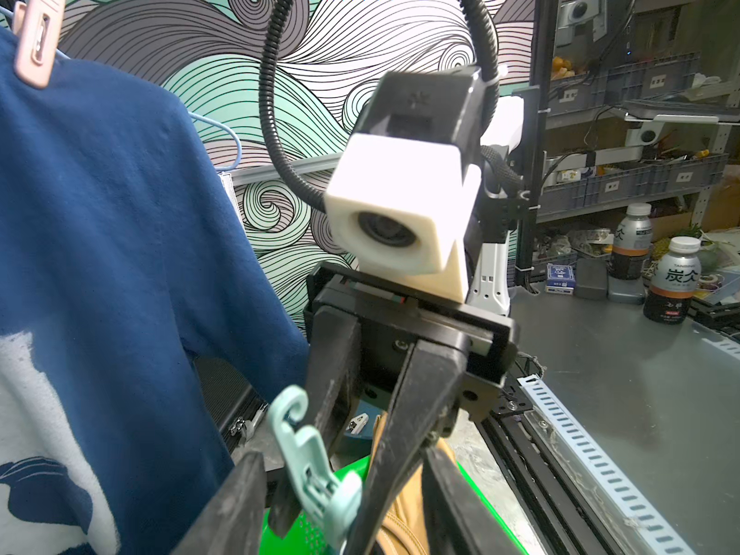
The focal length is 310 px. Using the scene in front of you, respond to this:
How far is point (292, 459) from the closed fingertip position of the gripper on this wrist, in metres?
0.021

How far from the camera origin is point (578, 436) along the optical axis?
1.591 ft

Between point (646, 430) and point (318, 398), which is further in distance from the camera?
point (646, 430)

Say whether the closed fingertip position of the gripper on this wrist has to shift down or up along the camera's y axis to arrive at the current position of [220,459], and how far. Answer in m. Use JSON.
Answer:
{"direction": "down", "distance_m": 0.111}

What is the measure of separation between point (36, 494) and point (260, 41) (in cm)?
74.7

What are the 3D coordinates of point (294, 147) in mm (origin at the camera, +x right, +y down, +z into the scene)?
(-181, -286, 724)

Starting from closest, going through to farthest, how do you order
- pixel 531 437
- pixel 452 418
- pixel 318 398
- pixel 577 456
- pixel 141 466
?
pixel 318 398 < pixel 452 418 < pixel 141 466 < pixel 577 456 < pixel 531 437

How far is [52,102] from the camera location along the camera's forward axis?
16.3 cm

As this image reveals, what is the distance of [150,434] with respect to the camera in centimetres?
22.8

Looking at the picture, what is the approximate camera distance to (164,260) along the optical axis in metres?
0.224

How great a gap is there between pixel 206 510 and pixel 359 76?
2.556 feet

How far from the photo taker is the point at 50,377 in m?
0.180

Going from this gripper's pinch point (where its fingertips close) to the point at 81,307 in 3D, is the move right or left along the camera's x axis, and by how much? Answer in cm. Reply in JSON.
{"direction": "left", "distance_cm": 17.9}

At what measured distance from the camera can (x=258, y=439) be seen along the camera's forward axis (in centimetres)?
55.4

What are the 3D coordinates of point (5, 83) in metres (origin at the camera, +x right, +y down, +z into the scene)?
(-0.192, -0.096, 0.148)

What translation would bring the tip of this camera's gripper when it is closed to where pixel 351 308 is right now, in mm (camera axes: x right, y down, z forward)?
(-1, -38, 52)

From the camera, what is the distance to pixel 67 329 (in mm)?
184

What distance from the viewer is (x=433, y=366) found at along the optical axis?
0.128 metres

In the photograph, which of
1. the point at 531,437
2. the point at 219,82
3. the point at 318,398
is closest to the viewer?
the point at 318,398

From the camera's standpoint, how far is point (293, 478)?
0.105 metres

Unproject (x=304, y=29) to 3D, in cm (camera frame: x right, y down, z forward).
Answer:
(-14.0, -48.0, 64.3)

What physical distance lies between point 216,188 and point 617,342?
29.37 inches

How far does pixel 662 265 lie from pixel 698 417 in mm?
273

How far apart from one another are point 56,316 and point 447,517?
0.796 ft

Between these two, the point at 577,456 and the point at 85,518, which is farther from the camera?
the point at 577,456

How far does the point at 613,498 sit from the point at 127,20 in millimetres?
1080
